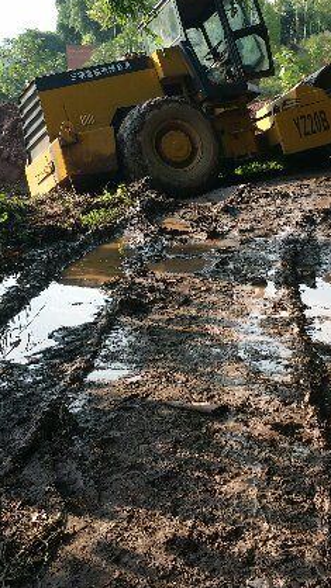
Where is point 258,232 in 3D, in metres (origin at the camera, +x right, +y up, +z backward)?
(0.89, 0.59, -7.10)

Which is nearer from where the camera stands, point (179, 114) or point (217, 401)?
point (217, 401)

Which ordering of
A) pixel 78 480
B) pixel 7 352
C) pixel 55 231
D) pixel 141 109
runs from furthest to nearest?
pixel 141 109 → pixel 55 231 → pixel 7 352 → pixel 78 480

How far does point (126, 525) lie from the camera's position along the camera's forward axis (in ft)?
8.49

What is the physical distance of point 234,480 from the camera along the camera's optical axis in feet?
9.16

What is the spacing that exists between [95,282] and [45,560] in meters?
3.70

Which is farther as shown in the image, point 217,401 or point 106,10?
point 106,10

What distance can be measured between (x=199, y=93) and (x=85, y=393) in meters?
6.92

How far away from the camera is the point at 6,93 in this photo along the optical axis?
3014cm

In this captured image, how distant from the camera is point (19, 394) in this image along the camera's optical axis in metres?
3.82

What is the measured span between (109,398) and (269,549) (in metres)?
1.41

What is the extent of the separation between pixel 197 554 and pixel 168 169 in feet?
24.5

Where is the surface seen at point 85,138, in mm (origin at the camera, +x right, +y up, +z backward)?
(-1017, 1968, -9308)

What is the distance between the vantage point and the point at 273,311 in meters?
4.72

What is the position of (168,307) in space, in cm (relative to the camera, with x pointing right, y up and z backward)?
(2, -9, -502)

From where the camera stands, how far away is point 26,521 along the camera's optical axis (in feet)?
8.76

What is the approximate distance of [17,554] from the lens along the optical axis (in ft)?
8.13

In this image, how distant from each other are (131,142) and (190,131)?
80cm

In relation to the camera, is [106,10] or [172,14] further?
[172,14]

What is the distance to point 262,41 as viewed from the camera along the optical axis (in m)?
10.2

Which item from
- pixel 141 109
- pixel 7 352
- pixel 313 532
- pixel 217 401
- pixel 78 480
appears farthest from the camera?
pixel 141 109

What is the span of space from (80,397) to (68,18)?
50777mm

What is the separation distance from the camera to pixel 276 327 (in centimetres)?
442
